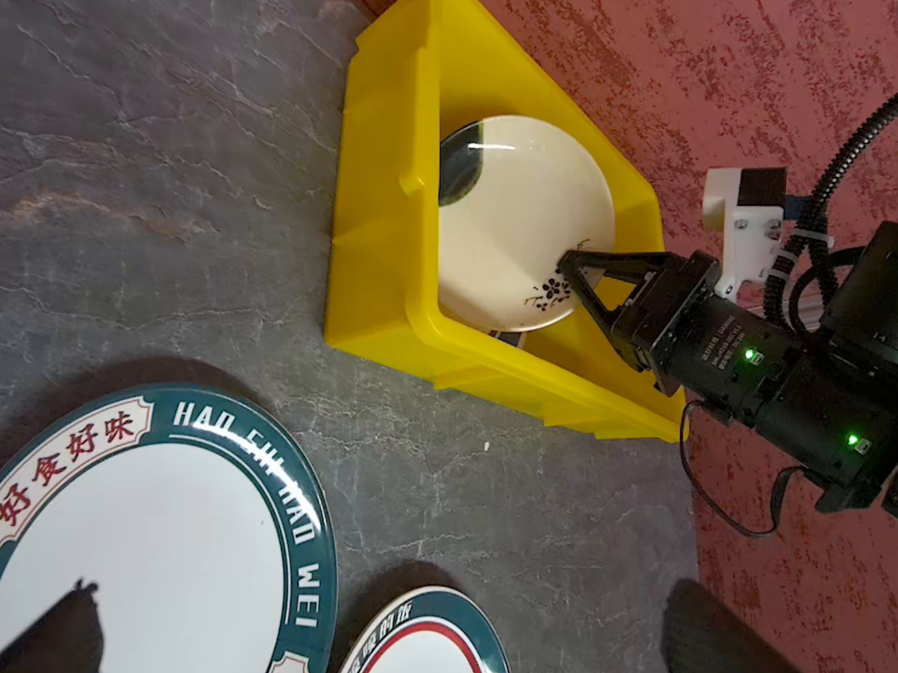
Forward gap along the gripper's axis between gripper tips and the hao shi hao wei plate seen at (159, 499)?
Roughly 5.3 inches.
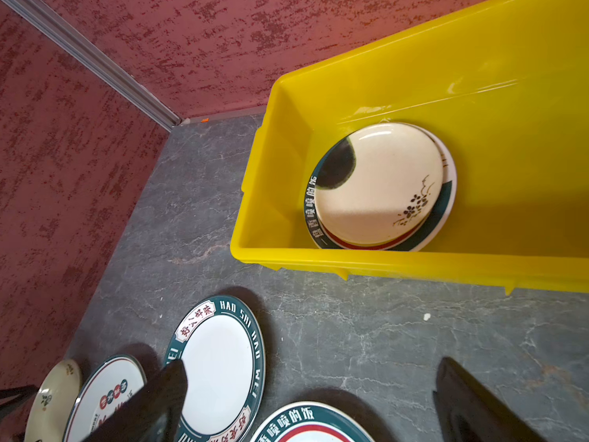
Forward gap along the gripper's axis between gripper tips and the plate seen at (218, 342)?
Roughly 7.9 inches.
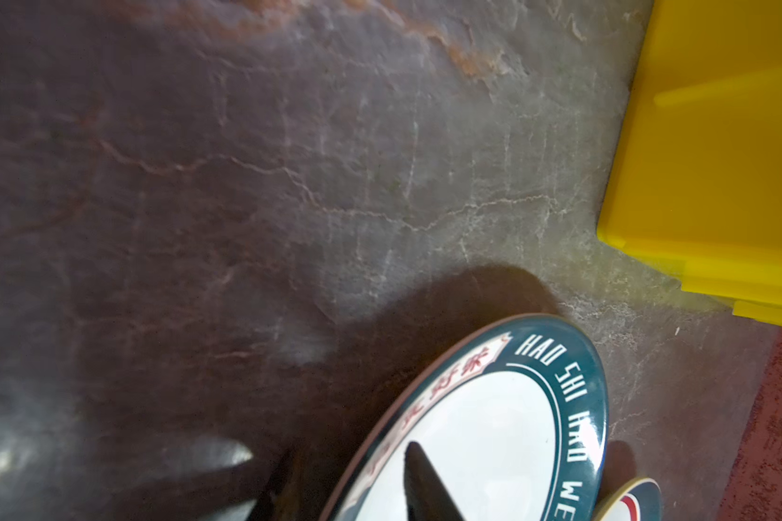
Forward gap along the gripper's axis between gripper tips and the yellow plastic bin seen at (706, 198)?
Roughly 2.7 inches.
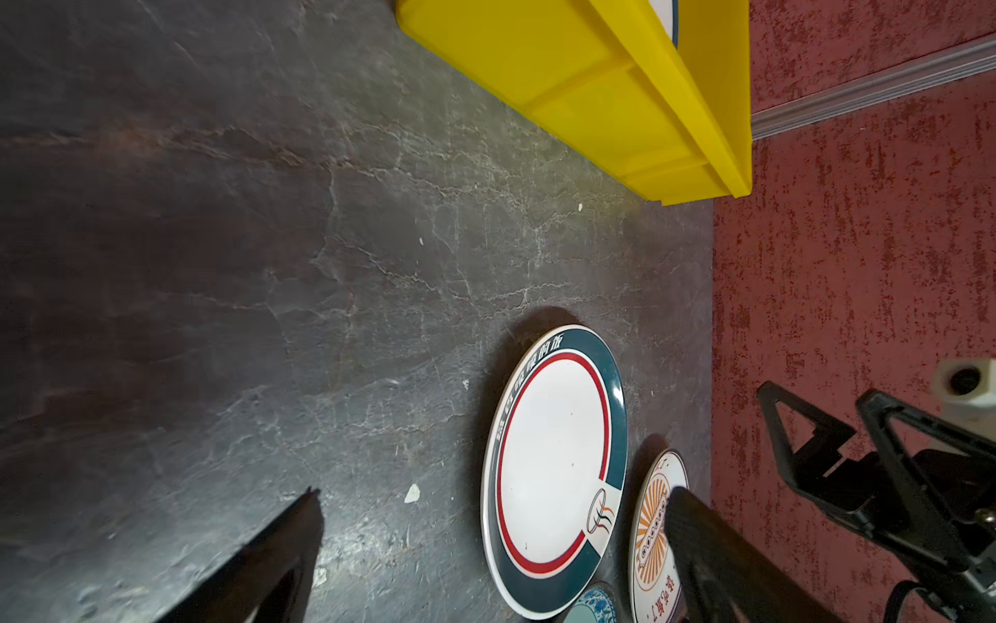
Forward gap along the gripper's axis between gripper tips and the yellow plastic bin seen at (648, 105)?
Roughly 7.3 inches.
